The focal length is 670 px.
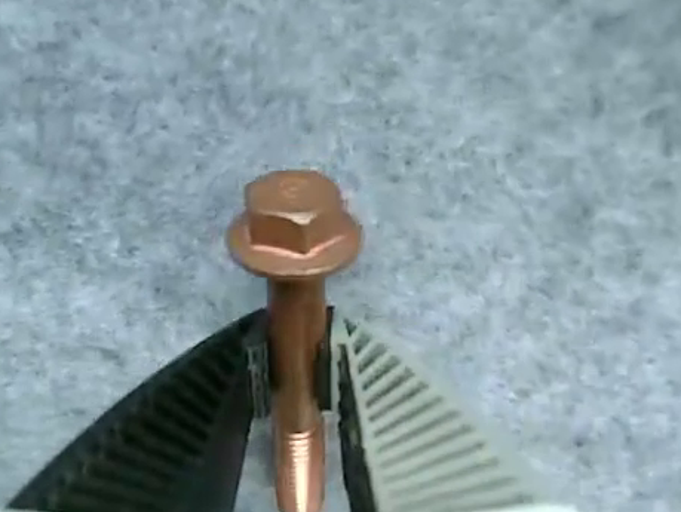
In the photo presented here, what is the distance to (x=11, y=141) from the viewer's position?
0.113 meters

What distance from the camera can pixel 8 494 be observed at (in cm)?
14.0

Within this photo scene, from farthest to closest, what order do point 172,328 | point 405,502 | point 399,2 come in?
point 172,328 > point 399,2 > point 405,502

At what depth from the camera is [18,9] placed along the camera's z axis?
0.342ft

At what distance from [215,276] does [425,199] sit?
0.132ft

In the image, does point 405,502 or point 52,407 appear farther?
point 52,407

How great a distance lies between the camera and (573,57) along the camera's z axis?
4.25 inches

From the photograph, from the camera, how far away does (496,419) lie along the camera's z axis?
13.3cm

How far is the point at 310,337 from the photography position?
113mm

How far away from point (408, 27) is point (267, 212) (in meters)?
0.038

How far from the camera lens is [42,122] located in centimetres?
11.1

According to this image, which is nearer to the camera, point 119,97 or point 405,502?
point 405,502

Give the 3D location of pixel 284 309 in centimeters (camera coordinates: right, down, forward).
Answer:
(-0.9, 0.9, 11.0)

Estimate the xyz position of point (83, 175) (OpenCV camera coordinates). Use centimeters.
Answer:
(-4.5, -1.4, 11.5)

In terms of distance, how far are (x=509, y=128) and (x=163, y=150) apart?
58 mm

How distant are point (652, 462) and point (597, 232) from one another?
0.050 meters

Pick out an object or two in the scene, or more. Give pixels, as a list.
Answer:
- copper bolt (295,239)

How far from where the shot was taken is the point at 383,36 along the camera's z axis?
10.7 centimetres
